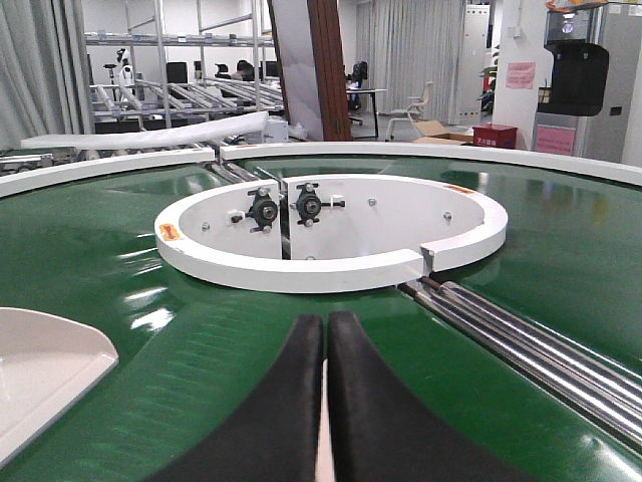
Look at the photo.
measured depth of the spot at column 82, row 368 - 20.1 inches
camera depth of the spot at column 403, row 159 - 64.2 inches
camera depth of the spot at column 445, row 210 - 42.3 inches
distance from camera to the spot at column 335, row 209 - 47.0 inches
